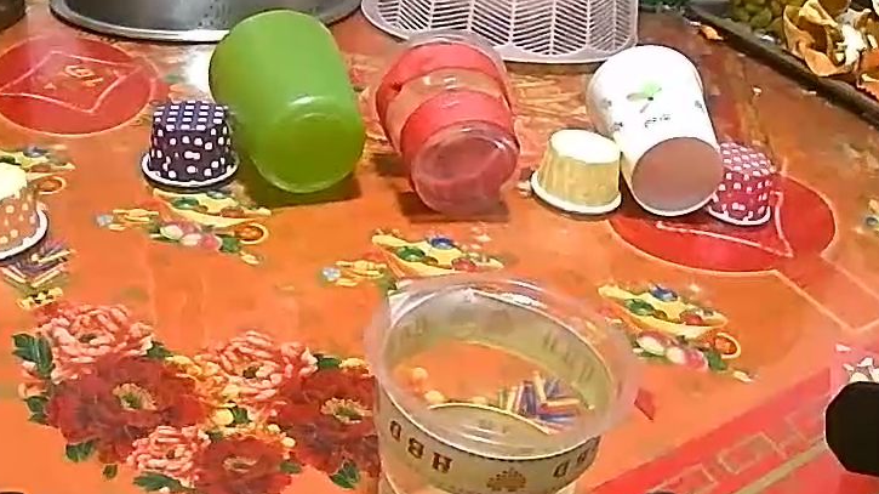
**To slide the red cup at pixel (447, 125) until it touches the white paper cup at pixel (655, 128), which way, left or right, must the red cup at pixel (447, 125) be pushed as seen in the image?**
right

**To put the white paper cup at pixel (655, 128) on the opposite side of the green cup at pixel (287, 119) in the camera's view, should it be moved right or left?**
left

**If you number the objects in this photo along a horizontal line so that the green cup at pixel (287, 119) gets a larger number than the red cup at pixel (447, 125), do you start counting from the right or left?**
right

